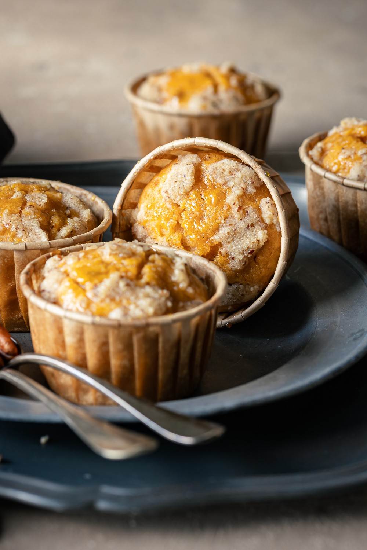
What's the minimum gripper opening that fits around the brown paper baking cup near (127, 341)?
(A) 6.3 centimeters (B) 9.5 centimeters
A

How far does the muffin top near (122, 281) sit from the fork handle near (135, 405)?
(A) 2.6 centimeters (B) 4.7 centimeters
B

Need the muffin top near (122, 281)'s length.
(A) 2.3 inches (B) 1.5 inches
A

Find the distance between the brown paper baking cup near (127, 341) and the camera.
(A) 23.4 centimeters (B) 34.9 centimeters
B

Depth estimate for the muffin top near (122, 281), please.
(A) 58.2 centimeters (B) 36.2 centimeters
B

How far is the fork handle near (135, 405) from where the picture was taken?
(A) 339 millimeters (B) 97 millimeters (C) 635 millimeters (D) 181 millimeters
A

